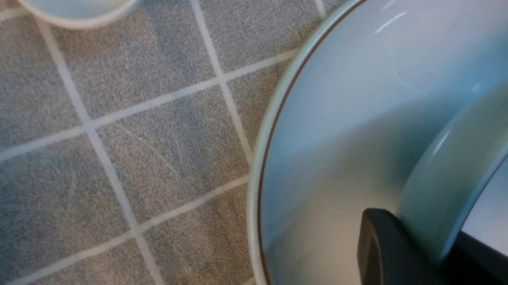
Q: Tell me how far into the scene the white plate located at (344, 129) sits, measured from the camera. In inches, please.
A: 5.4 inches
